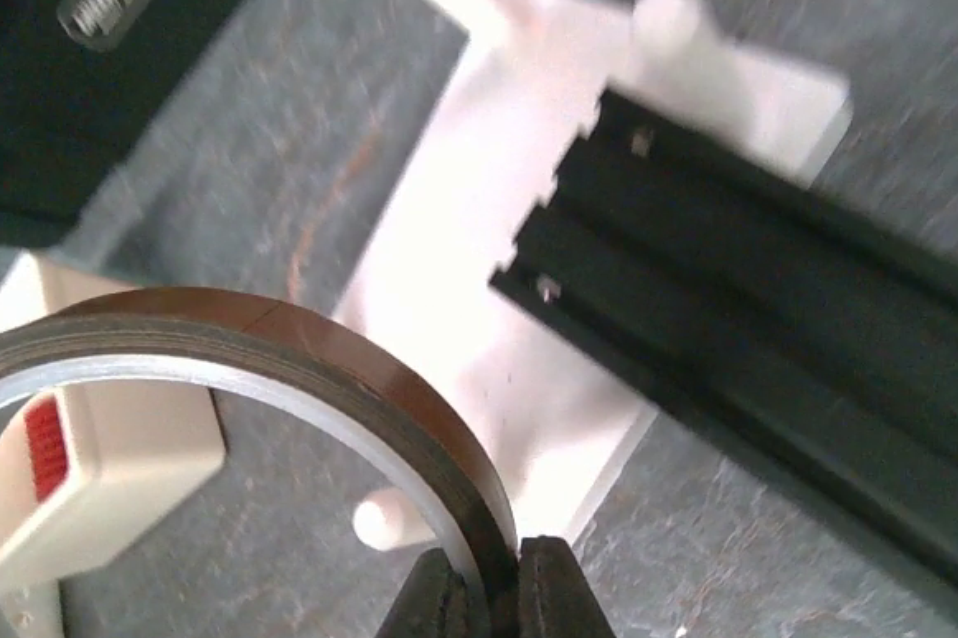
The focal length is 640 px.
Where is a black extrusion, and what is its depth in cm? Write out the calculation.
Position in the image: (831, 351)
Edge pixels: (736, 456), (882, 230)
Apparent span = √((882 − 736)² + (456 − 230)²) = 269 px
True span ≈ 5.5 cm
Depth = focal length × true span / apparent span = 640 × 5.5 / 269 = 13.1 cm
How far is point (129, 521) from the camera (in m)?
0.294
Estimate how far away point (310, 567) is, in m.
0.255
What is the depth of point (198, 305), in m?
0.081
